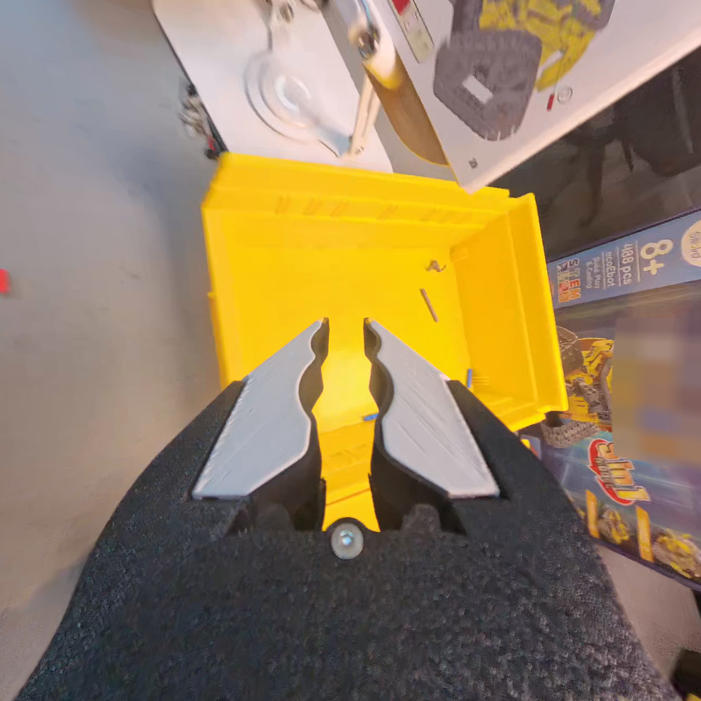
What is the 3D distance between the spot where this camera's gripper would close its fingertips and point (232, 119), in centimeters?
25.4

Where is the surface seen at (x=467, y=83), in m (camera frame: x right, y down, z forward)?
(0.055, -0.124, 0.137)

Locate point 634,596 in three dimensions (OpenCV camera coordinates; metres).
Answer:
(0.374, 0.324, 0.387)

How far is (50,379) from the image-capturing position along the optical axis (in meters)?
0.207

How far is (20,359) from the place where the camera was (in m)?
0.201

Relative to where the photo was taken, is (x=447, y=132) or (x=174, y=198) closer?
(x=447, y=132)

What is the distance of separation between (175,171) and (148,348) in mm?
153

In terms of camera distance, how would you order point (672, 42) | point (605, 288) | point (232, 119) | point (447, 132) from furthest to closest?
1. point (605, 288)
2. point (232, 119)
3. point (447, 132)
4. point (672, 42)

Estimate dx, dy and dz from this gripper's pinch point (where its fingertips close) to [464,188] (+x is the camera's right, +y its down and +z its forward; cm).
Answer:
(6.0, -7.1, 0.3)

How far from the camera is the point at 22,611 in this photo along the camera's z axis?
0.630 ft

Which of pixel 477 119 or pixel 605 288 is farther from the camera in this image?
pixel 605 288

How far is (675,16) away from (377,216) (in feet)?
0.597

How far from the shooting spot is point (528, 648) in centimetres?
4.0

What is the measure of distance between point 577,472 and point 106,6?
616 mm

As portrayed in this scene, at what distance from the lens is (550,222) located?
1692 mm

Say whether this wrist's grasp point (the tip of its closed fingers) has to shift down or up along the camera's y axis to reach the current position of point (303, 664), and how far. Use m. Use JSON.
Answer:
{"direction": "down", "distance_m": 0.056}

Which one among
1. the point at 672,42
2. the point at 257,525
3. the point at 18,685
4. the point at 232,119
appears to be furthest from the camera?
the point at 232,119

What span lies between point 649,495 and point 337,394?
301 millimetres

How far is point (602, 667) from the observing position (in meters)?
0.039

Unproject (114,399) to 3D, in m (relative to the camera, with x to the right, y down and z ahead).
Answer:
(-0.177, 0.037, 0.221)

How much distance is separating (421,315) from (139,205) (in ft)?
0.933

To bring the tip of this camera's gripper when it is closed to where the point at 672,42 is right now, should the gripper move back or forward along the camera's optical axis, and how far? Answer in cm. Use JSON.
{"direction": "back", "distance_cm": 4.8}

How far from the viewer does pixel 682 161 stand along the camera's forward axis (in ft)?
4.287

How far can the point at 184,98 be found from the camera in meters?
0.257

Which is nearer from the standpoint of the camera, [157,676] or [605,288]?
[157,676]

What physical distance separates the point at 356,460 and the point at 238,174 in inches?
8.14

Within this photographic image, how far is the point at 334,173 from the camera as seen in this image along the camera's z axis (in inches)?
7.82
